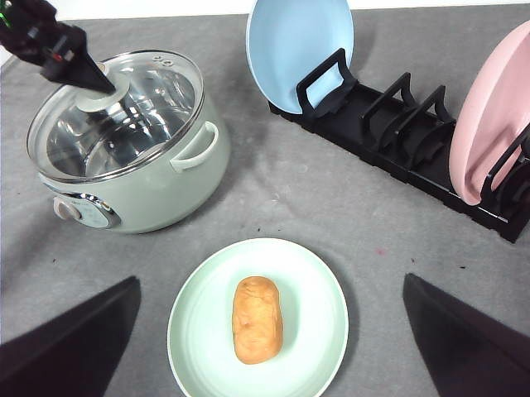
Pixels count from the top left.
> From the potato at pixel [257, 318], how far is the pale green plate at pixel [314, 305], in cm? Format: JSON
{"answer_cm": 7.6}
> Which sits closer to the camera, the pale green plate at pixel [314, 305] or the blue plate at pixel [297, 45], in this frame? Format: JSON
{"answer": "pale green plate"}
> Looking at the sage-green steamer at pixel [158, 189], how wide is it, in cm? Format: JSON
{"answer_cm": 22.6}
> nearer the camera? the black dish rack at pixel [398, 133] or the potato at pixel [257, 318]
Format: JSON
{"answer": "potato"}
